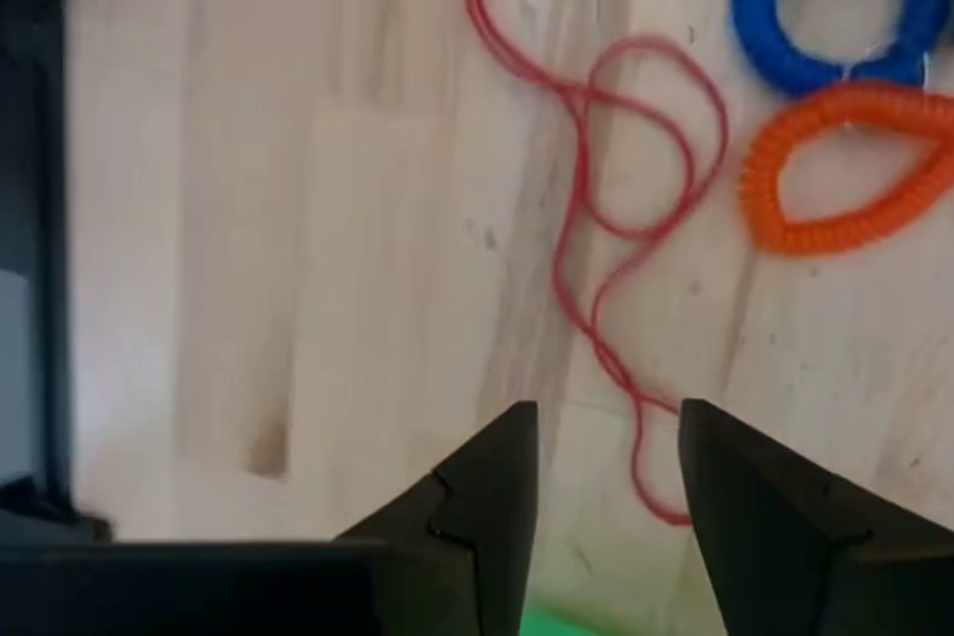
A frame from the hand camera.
> Would the blue coil seen at <792, 70> be cut away before the middle if you cropped the photo bit by bit from its left side?
no
> If this photo were printed on thin paper and viewed from the front, which side would the orange coil seen at <935, 117> be on, right or left?
right
